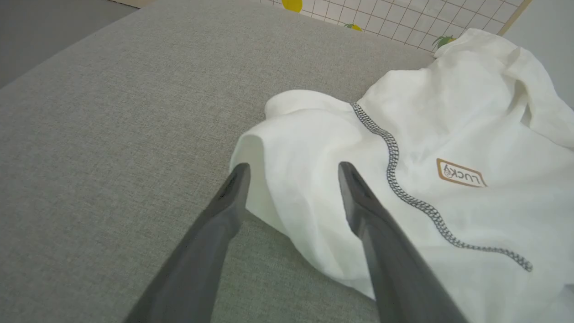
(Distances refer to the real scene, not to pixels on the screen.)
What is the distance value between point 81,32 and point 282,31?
943 millimetres

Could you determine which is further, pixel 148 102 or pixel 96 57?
pixel 96 57

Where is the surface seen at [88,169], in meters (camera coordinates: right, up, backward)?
(-0.133, -0.005, -0.146)

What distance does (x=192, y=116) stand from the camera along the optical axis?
0.179 metres

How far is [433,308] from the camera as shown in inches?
2.01

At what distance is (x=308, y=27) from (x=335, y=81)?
0.420 feet

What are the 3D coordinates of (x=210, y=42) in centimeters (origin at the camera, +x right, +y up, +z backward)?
(-8.6, 13.4, -24.6)

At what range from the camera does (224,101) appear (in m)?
0.193

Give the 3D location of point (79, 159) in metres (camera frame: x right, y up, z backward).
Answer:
(-0.143, 0.001, -0.149)

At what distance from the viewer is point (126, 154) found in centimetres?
15.4

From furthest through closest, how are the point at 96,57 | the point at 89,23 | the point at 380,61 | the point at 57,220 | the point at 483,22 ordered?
the point at 89,23 → the point at 483,22 → the point at 380,61 → the point at 96,57 → the point at 57,220

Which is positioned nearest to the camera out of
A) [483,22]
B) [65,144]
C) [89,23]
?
[65,144]

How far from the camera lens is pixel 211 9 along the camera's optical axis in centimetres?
29.7

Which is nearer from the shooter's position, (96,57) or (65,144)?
(65,144)

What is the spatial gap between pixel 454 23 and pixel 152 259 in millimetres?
911

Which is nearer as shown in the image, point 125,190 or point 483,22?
point 125,190

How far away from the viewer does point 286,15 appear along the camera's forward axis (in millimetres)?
317

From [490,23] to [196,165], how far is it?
2.953 feet

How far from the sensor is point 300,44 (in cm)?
26.8

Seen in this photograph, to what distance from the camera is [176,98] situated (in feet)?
0.618

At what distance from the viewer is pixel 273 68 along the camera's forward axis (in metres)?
0.228

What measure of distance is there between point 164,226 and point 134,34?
0.231m

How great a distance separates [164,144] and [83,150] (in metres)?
0.056
